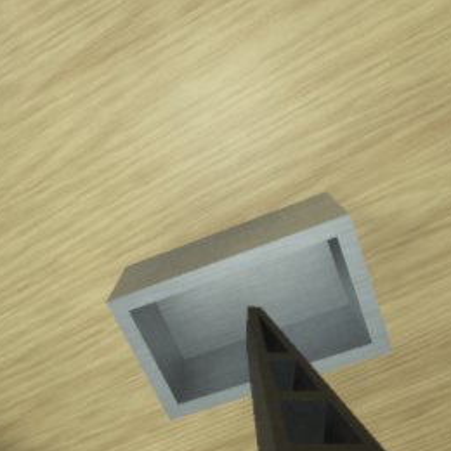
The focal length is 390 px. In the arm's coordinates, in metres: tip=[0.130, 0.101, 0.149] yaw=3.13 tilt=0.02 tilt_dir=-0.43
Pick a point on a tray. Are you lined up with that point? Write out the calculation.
Tray: at (212, 316)
Where the gripper would land: (144, 251)
Gap right in the image ≈ 0.031 m
Gap up in the image ≈ -0.032 m
Image right, in the arm's axes = (cos(yaw), sin(yaw)) = (cos(3.13), sin(3.13)) = (-1.000, 0.012)
Image up, in the arm's axes = (-sin(yaw), cos(yaw)) = (-0.012, -1.000)
Move = gap right · image right + gap up · image up = 0.031 · (-1.000, 0.012) + (-0.032) · (-0.012, -1.000) = (-0.031, 0.032) m
Goal = tip + move = (0.130, 0.101) + (-0.031, 0.032) = (0.099, 0.133) m
Distance to move = √((-0.031)² + 0.032²) = 0.045 m
Lined up (within 0.02 m)? 0.045 ≥ 0.02, so no
